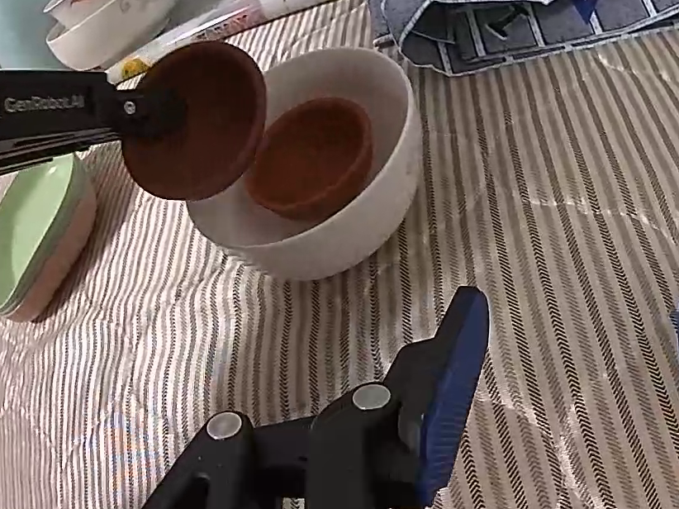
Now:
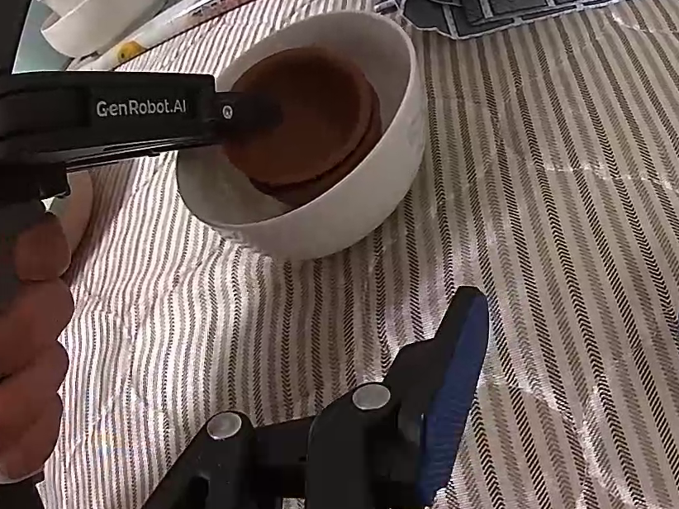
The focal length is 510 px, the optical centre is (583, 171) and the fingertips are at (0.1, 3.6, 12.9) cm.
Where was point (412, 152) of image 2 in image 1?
[408, 181]
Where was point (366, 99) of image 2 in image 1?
[364, 130]
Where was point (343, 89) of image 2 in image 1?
[343, 121]
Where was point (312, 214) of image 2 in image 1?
[312, 237]
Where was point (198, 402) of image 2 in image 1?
[197, 410]
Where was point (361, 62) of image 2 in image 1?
[360, 95]
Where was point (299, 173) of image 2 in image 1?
[301, 199]
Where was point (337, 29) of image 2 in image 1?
[338, 63]
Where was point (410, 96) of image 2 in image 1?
[409, 128]
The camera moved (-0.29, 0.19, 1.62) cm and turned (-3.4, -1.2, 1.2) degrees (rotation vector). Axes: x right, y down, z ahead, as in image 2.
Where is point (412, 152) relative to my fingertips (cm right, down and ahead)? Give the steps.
Match in image 1: (408, 181)
Lens distortion: small
Corrected for the turn = (408, 181) rotated by (3.4, 1.2, -1.2) degrees = (420, 154)
Parallax in x = 420 - 412 = 8 px, too small to triangulate
Estimated depth ≈ 18.9 cm
Right of the camera ≈ -6.6 cm
Down from the camera ≈ -0.8 cm
From the fingertips = (right, down, depth) - fingertips = (-6.6, -0.8, 18.9) - (0.1, 3.6, 12.9) = (-6.7, -4.4, 6.0) cm
Would closing now pinch that exact spot? no
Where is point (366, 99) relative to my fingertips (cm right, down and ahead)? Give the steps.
Match in image 1: (364, 130)
Lens distortion: too large to triangulate
Estimated depth ≈ 20.3 cm
Right of the camera ≈ -9.3 cm
Down from the camera ≈ -3.1 cm
From the fingertips = (right, down, depth) - fingertips = (-9.3, -3.1, 20.3) - (0.1, 3.6, 12.9) = (-9.4, -6.7, 7.4) cm
Would closing now pinch that exact spot? no
